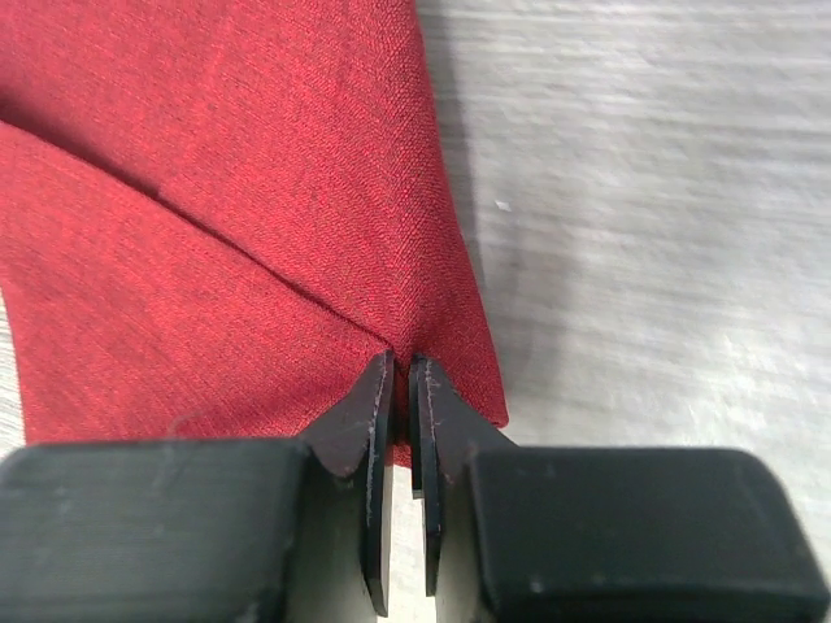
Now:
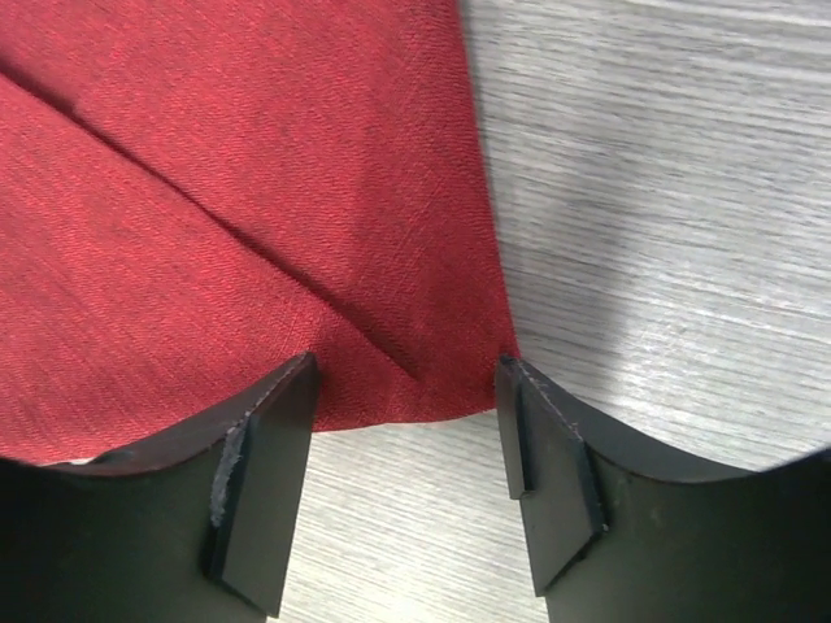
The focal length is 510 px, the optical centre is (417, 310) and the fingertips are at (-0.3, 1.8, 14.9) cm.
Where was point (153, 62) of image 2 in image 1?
[217, 156]
